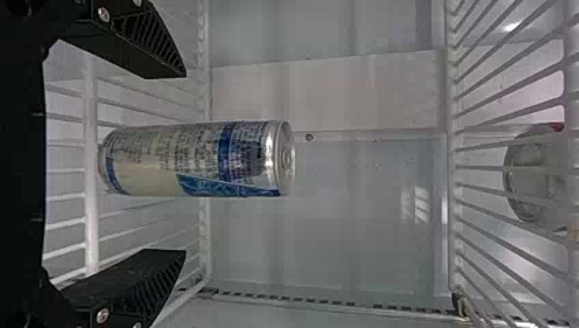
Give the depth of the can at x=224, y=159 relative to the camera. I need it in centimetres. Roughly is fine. ~18 cm
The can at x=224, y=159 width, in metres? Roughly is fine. ~0.05 m
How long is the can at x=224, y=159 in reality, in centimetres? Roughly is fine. ~14 cm
